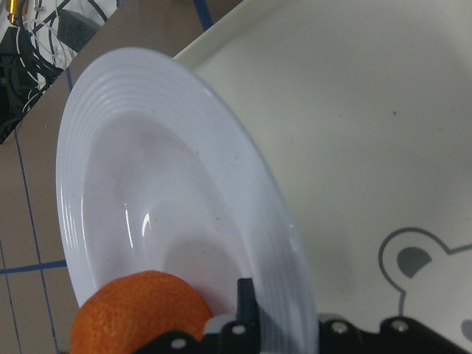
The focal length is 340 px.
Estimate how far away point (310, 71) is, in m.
0.201
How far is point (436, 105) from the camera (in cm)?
16.1
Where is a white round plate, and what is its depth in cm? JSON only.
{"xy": [166, 187], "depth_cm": 19.6}
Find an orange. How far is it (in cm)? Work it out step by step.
Pixel: (143, 305)
Opposite edges: (72, 325), (202, 299)
Size in pixels = sqrt((202 - 72)**2 + (325 - 299)**2) = 133 px
True size ~ 6.4 cm
Depth = focal length * true size / size in pixels = 340 * 6.4 / 133 = 16.4 cm
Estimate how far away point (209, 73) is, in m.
0.254
